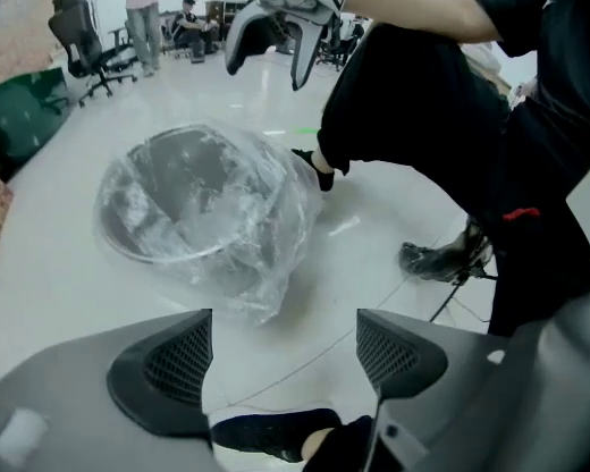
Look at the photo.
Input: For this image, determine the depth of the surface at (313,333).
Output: From the viewpoint of this photo, the surface at (313,333) is 39 cm away.
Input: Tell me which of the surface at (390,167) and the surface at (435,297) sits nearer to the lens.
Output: Of the surface at (390,167) and the surface at (435,297), the one in front from the camera's view is the surface at (435,297).
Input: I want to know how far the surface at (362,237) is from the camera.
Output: In this image, the depth of the surface at (362,237) is roughly 56 cm.
